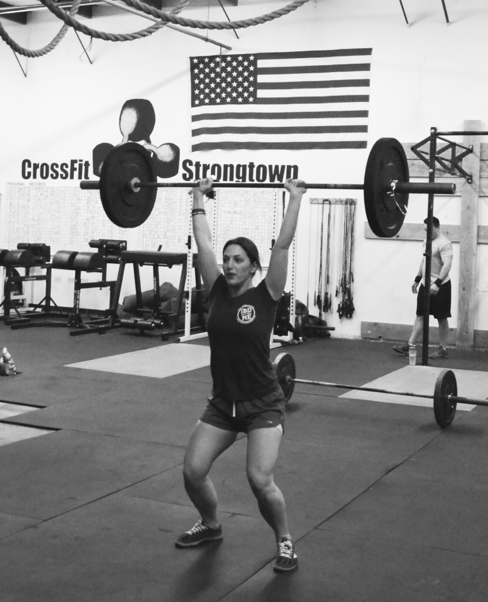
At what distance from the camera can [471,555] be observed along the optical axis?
283 centimetres

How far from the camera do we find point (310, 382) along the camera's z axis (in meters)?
5.16

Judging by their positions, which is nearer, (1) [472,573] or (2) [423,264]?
(1) [472,573]

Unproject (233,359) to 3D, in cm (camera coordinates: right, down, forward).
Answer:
(-4, 20, 268)

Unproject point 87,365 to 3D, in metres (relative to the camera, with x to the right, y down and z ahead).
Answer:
(-1.35, 0.56, 6.64)

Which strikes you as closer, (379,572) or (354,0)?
(379,572)

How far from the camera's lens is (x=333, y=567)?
2.70 metres

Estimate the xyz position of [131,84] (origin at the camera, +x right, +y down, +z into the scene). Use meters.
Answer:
(-1.39, -2.67, 9.50)

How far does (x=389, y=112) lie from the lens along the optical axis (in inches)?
324

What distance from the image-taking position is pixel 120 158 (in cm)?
375

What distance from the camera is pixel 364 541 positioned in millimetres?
2943

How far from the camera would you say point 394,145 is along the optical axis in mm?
3377

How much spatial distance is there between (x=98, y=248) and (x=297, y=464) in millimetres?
5475

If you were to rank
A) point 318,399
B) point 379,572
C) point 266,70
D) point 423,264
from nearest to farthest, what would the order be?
1. point 379,572
2. point 318,399
3. point 423,264
4. point 266,70

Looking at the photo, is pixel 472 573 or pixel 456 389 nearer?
pixel 472 573

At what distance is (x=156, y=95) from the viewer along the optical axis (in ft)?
30.7

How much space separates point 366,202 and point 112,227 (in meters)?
6.86

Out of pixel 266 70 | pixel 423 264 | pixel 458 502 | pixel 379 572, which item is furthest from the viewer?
pixel 266 70

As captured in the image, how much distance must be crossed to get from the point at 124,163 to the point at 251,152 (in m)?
5.25

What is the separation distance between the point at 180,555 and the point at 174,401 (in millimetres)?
2613

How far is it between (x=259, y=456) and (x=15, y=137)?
28.7 feet

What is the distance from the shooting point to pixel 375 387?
523 cm

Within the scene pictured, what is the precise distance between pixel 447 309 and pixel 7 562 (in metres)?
5.55
